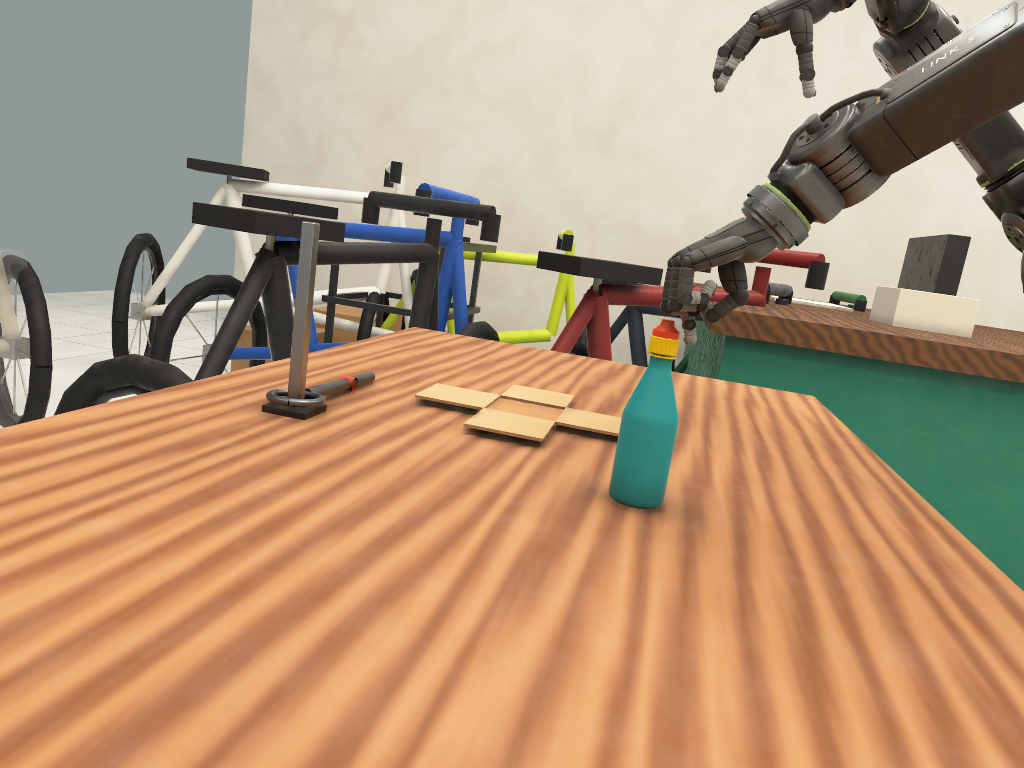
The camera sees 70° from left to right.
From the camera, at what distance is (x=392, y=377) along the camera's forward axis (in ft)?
3.825

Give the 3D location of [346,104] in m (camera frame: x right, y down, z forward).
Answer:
(-1.244, -2.101, 5.470)

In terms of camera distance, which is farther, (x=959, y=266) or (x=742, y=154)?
(x=742, y=154)

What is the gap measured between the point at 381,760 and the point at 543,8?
18.034 feet

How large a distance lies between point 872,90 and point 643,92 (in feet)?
15.751

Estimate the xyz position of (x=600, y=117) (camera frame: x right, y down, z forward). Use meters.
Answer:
(0.620, -1.867, 5.099)

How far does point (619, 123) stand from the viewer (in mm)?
5079

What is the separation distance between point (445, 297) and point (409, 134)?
2.991m

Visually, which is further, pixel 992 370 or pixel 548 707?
pixel 992 370

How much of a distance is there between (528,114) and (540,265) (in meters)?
3.470

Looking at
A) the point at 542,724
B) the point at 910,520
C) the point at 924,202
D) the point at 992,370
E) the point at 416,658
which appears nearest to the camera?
the point at 542,724

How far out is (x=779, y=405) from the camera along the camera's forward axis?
4.691ft

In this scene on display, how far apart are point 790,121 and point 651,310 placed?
95.69 inches

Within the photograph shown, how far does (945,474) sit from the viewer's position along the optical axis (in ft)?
6.574

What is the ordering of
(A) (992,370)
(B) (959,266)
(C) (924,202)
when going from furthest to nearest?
(C) (924,202), (B) (959,266), (A) (992,370)

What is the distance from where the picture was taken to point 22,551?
0.471m

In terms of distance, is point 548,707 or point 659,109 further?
point 659,109

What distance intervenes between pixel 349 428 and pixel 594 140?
4697 mm

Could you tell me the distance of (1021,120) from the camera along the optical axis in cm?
456.8

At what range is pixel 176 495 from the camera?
1.943 ft

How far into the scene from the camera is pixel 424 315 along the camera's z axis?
245.9cm

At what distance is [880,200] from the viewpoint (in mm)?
4808

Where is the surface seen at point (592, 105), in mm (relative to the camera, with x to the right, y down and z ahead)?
(564, -1951, 5098)
